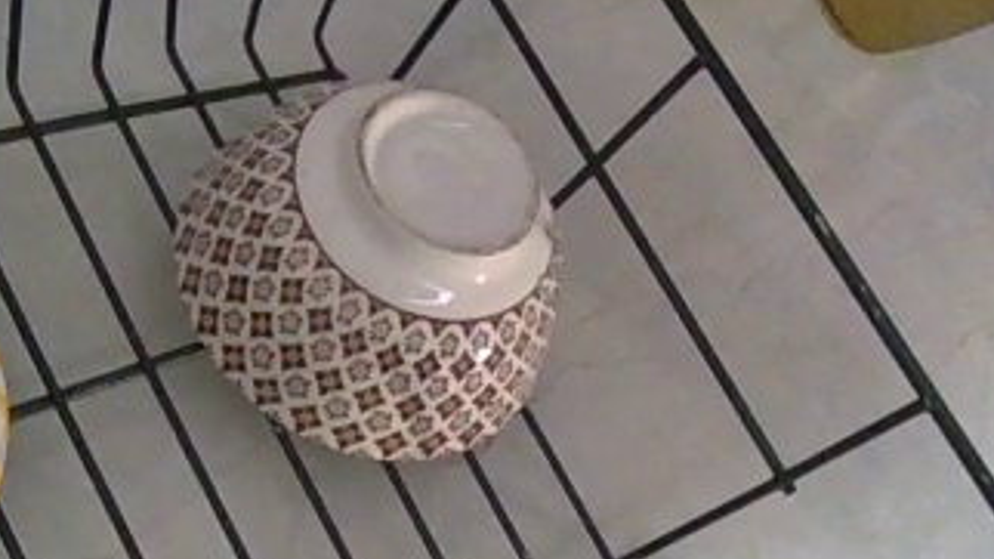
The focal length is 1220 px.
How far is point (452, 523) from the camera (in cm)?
37.7
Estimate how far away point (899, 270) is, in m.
0.523
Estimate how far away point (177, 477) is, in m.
0.344
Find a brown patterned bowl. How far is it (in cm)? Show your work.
Position in the image: (368, 245)
Opposite edges: (350, 86), (387, 458)
Size in pixels = sqrt((387 - 350)^2 + (458 - 86)^2) = 374 px
Physical size ≈ 10.2 cm
Distance = focal length * physical size / size in pixels = 1220 * 10.2 / 374 = 33.3 cm
